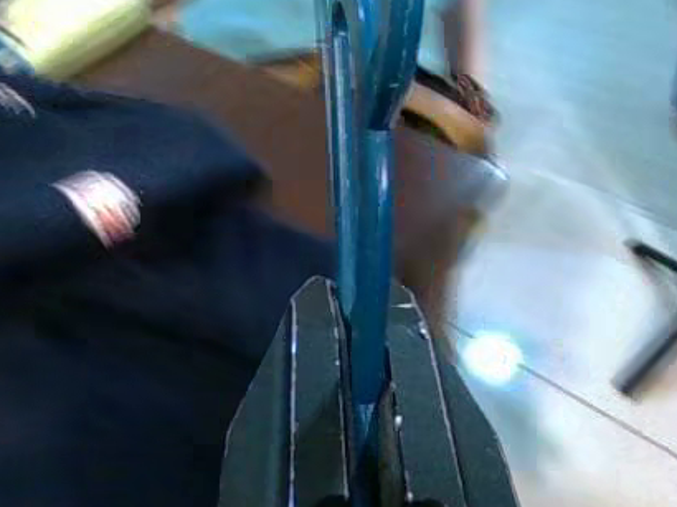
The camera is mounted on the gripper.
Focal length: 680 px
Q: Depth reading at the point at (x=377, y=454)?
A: About 7.8 cm
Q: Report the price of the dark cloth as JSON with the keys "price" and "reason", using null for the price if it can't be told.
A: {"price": null, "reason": "The price can't be told from the photo."}
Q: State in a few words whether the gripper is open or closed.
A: Closed on an object.
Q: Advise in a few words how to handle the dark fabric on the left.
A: Grasp a fold and lift gently.
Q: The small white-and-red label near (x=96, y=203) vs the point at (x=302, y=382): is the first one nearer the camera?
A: No
